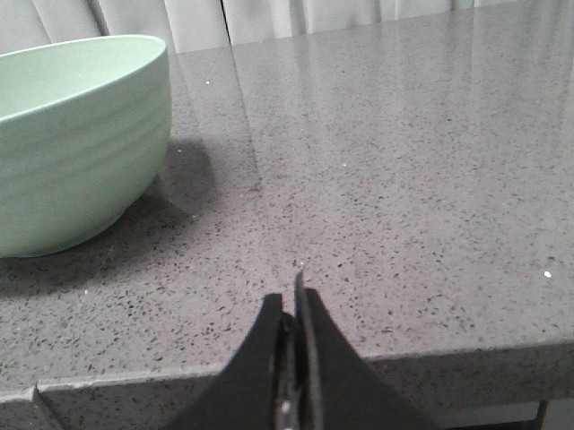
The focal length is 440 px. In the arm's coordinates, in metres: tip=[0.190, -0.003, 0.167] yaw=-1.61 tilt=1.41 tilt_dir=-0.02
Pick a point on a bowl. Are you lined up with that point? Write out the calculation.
Bowl: pixel (77, 133)
Where the gripper would land if lowered straight down: below the picture
Gap right in the picture ~ -0.095 m
Gap up in the picture ~ 0.111 m
Picture right, in the arm's axes = (cos(yaw), sin(yaw)) = (cos(-1.61), sin(-1.61)) = (-0.039, -0.999)
Picture up, in the arm's axes = (-sin(yaw), cos(yaw)) = (0.999, -0.039)
Move = gap right * picture right + gap up * picture up = -0.095 * (-0.039, -0.999) + 0.111 * (0.999, -0.039) = (0.115, 0.091) m
New position = tip + move = (0.190, -0.003) + (0.115, 0.091) = (0.305, 0.088) m
Distance to move = sqrt(0.115**2 + 0.091**2) = 0.147 m
Lined up (within 0.02 m)? 0.147 >= 0.02, so no
